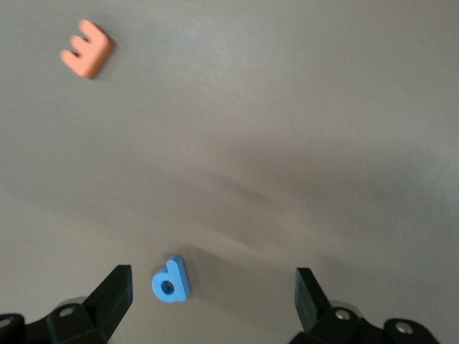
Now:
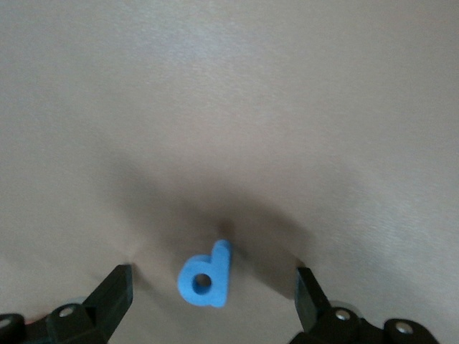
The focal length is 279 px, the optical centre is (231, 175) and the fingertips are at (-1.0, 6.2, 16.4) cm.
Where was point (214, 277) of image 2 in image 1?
[174, 282]
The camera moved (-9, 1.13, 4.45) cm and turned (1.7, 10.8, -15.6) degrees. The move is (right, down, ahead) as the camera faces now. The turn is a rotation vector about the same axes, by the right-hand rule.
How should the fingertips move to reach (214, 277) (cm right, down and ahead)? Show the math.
Same point in image 1: (174, 282)
Lens distortion: small
Without the rotation = (174, 282) rotated by (-1.7, -10.8, 15.6) degrees = (85, 271)
Parallax in x = 85 - 214 = -129 px
Pixels from centre = 85 - 231 = -146 px
Depth = (focal length * move right - pixels from centre * move ahead) / parallax = (279 * (-9) - (-146) * 4.45) / (-129) = (-2511 - (-649.7)) / (-129) = -1861.3 / (-129) = 14.4 cm
Right of the camera = (x - centre x) * depth / focal length = (214 - 231) * 14.4 / 279 = -0.9 cm
Down from the camera = (y - centre y) * depth / focal length = (277 - 175) * 14.4 / 279 = 5.3 cm
Offset = (right, down, depth) - fingertips = (-0.9, 5.3, 14.4) - (-1.0, 6.2, 16.4) = (0.1, -0.9, -2.0) cm
Would closing now pinch that exact spot? maybe
